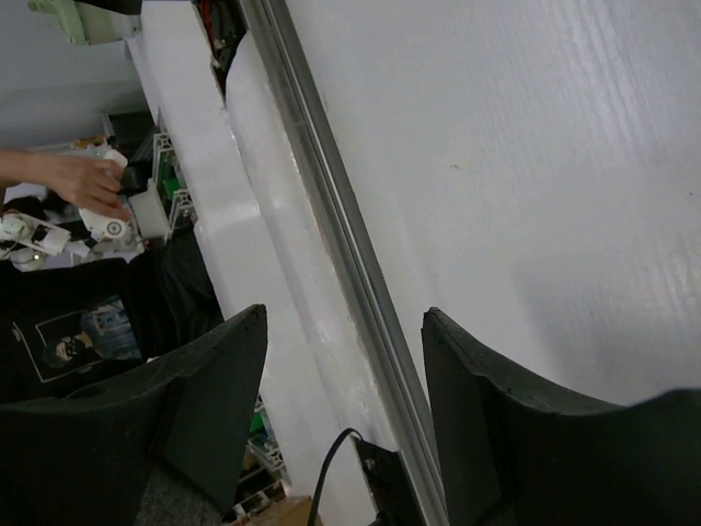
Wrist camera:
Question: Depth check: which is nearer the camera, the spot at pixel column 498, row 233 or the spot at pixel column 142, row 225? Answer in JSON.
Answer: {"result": "spot at pixel column 498, row 233"}

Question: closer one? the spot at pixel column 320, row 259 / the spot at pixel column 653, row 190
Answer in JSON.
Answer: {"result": "spot at pixel column 653, row 190"}

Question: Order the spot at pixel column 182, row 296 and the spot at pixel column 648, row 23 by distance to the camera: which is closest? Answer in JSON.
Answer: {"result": "spot at pixel column 648, row 23"}

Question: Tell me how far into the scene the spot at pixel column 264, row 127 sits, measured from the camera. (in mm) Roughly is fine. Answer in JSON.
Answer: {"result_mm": 423}

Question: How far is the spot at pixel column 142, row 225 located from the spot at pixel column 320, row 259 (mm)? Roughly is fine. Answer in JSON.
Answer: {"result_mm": 778}

